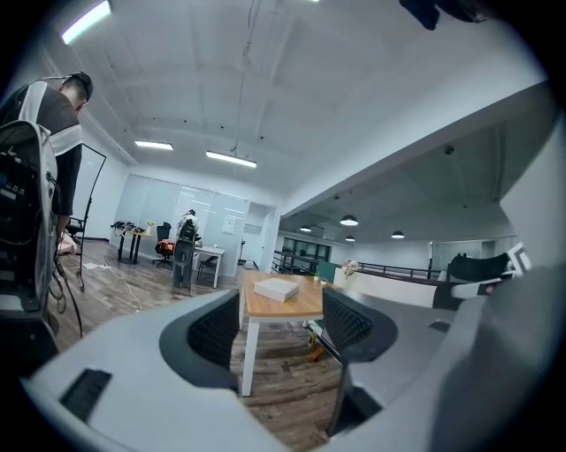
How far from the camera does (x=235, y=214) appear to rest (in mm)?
3947

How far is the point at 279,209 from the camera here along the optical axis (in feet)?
14.385

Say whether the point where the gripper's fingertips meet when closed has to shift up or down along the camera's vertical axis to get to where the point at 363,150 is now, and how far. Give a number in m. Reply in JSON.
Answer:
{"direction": "up", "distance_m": 1.029}

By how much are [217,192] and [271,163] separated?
1.870 metres

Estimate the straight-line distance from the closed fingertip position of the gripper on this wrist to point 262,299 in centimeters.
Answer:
80.3

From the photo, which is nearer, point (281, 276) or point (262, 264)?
point (281, 276)

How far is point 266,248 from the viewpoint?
450.4cm

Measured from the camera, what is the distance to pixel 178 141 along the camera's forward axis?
3045 millimetres

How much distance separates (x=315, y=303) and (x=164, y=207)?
4.635 meters

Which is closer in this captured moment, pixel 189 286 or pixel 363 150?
pixel 363 150

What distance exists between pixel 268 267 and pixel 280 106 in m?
4.233

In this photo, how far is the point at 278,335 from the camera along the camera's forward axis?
4.617 ft

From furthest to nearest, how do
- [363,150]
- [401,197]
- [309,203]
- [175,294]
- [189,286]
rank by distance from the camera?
[401,197] → [309,203] → [189,286] → [175,294] → [363,150]

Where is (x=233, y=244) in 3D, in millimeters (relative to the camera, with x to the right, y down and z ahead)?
(-1465, 557, 3812)

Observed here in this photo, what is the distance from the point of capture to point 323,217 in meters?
6.508

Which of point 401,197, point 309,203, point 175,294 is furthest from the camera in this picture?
point 401,197

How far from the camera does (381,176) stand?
301.4 centimetres

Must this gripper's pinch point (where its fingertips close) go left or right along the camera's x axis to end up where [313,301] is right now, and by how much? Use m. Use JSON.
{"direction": "right", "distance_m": 0.216}

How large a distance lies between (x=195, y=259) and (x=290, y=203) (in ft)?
10.665

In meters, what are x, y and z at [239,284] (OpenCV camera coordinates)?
(-1.102, 1.521, 3.164)

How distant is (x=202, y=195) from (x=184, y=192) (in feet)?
2.008

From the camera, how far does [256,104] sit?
86.43 inches

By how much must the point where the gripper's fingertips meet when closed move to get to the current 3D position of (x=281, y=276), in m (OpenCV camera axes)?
(-0.016, 0.565, 1.431)

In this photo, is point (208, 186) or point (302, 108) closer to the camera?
point (302, 108)

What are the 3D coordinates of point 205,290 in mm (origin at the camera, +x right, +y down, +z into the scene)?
(-1531, 1294, 2302)

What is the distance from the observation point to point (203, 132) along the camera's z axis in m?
2.781

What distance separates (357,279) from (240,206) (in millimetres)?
3691
